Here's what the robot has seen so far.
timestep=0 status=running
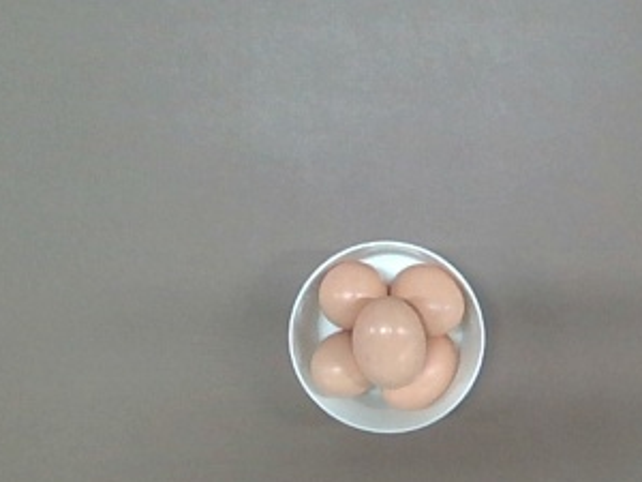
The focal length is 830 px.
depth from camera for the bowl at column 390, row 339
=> Roughly 48.0 centimetres
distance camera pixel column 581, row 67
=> Roughly 51.4 centimetres
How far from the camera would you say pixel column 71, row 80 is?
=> Roughly 55.9 centimetres
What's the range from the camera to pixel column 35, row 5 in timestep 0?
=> Roughly 55.8 centimetres
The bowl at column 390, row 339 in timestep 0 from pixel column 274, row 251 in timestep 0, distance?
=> Roughly 11.2 centimetres
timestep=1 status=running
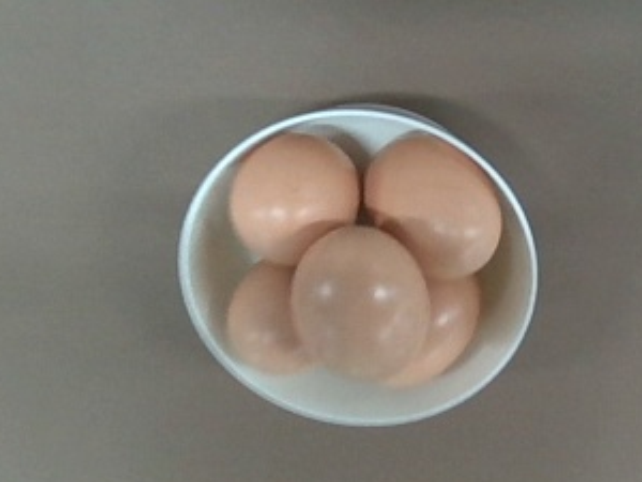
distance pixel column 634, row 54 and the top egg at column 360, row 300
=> Roughly 12.9 centimetres
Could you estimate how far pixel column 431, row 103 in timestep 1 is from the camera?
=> Roughly 29.5 centimetres
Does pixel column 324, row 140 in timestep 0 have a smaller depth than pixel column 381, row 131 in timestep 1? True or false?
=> False
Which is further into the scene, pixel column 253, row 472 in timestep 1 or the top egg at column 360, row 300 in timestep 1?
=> Pixel column 253, row 472 in timestep 1
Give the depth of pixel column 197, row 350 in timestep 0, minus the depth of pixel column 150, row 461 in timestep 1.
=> 18.2 centimetres
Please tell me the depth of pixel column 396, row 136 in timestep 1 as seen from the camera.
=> Roughly 28.6 centimetres
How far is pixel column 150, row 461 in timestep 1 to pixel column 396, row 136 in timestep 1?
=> Roughly 19.6 centimetres
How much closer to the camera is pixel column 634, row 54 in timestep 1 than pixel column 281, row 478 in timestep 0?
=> 28.9 centimetres
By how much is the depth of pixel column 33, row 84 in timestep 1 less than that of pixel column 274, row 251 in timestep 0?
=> 24.1 centimetres
